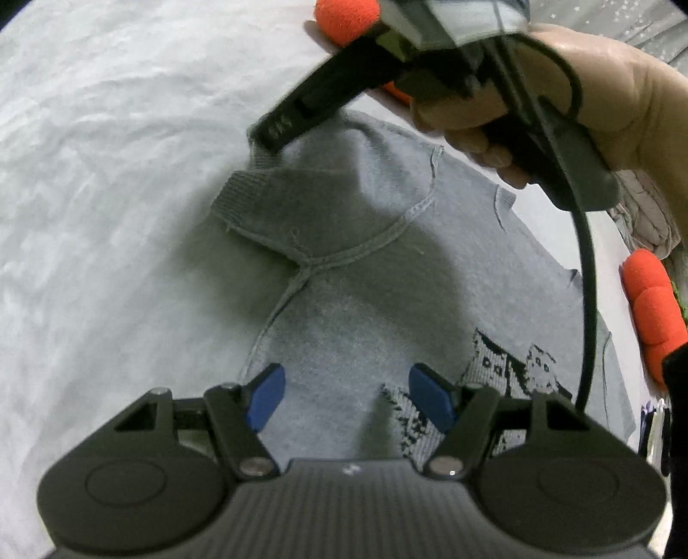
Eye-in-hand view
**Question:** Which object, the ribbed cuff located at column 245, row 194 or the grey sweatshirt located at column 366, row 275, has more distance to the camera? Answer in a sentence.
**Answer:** The grey sweatshirt is the more distant one.

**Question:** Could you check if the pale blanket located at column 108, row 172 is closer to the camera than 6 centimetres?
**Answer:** No.

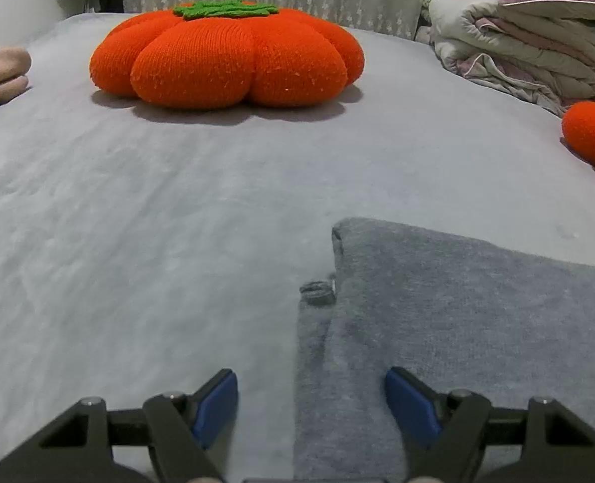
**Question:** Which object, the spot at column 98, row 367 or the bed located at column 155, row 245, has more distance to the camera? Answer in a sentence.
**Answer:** The bed located at column 155, row 245 is the more distant one.

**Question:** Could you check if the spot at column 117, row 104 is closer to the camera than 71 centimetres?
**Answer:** Yes.

